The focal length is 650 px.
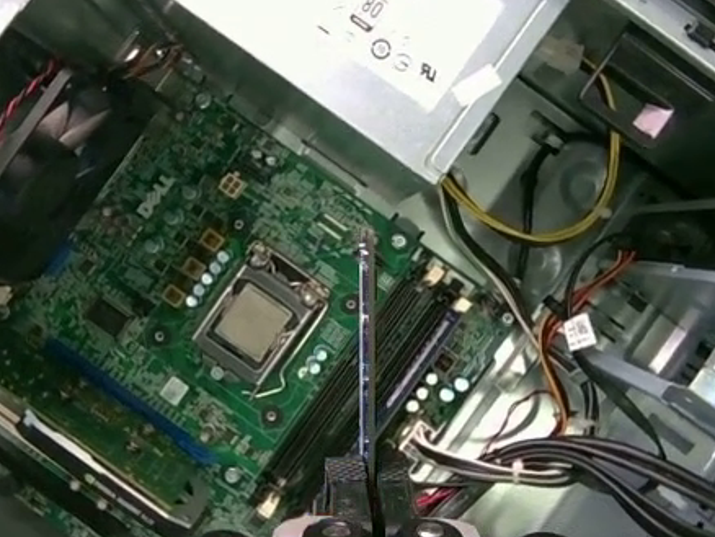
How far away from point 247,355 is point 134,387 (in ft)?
0.214

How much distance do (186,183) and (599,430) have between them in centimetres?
24.6

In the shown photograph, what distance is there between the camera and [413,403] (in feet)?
1.140

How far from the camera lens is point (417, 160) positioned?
21.1 centimetres

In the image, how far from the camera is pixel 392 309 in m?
0.350

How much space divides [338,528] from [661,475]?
208 mm

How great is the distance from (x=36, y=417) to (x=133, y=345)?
77mm

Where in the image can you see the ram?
(366, 358)

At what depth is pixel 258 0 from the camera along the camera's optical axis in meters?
0.207

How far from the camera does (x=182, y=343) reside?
353mm

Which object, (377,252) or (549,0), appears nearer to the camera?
(549,0)

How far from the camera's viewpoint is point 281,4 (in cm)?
20.7

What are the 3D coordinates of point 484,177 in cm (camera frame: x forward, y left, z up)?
(36.4, -7.0, 5.1)

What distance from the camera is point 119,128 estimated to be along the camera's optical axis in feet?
0.910

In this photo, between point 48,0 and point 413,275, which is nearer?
point 48,0

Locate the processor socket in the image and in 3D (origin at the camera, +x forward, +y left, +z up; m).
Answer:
(247, 322), at (0.347, 0.059, -0.029)

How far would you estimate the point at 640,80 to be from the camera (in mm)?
215

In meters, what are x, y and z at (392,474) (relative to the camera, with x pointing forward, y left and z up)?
(0.154, -0.008, -0.048)
